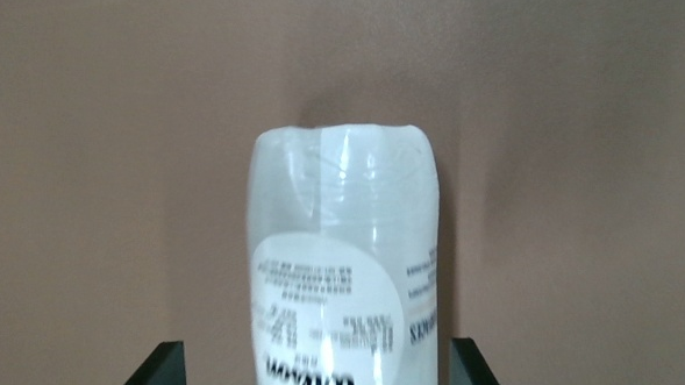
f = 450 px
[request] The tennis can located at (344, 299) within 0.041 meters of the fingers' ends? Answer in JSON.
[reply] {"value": true}
